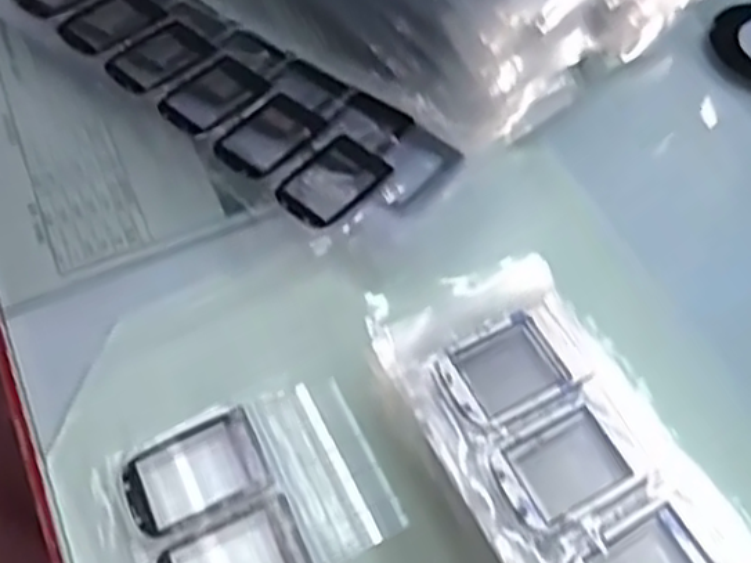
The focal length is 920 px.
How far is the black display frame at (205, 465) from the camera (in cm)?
34.8
